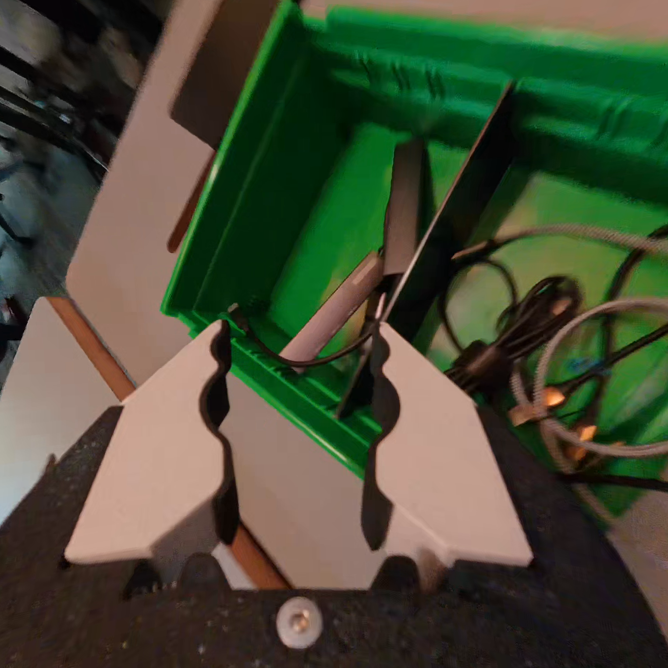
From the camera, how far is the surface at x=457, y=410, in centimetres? 9.4 centimetres
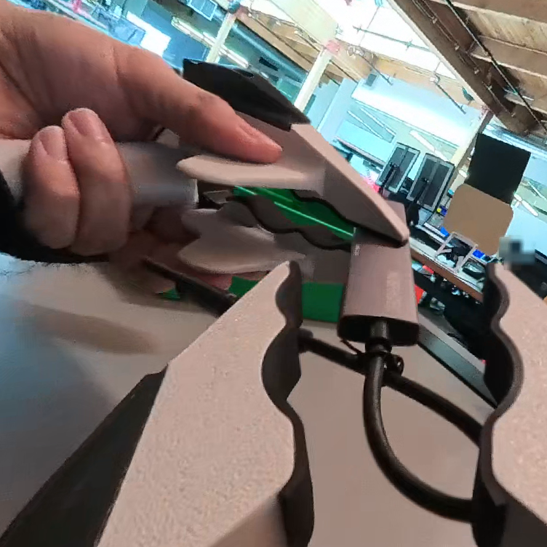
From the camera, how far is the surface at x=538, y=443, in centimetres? 6.8 centimetres
